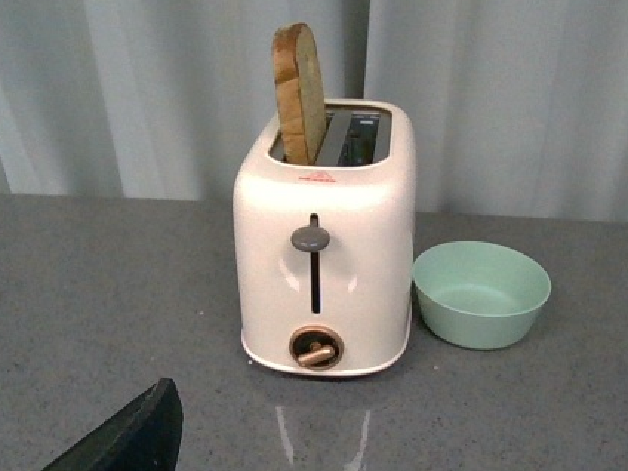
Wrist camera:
Verify: the toaster at (325, 256) has smaller depth from the camera than the green bowl at (480, 294). Write 1 for yes and 0 for no. -> 1
Verify: the point at (365, 211) has smaller depth from the camera than the point at (523, 348). Write 1 for yes and 0 for no. -> 1
Verify: the point at (265, 160) has smaller depth from the camera than the point at (507, 259). Write 1 for yes and 0 for no. -> 1
